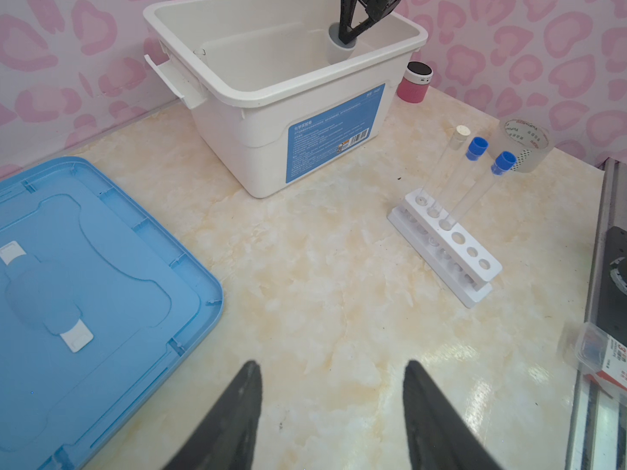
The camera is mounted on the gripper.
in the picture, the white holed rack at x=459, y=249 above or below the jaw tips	Above.
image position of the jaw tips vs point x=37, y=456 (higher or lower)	Higher.
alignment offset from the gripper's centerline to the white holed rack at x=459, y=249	16.2 cm right, 10.8 cm down.
